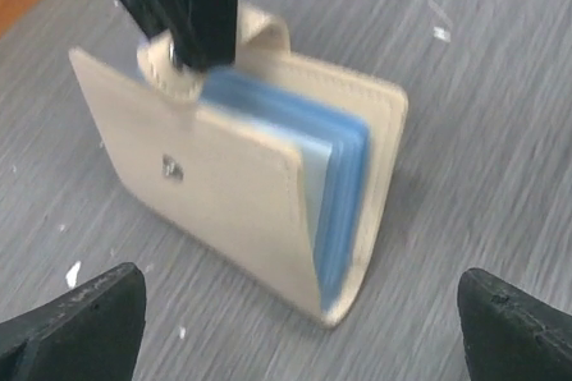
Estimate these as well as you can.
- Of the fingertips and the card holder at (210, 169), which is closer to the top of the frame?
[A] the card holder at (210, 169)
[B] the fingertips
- [A] the card holder at (210, 169)
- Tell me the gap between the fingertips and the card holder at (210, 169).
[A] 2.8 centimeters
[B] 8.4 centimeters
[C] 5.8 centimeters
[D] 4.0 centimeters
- [D] 4.0 centimeters
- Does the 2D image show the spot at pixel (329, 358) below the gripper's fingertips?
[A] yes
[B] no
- [A] yes
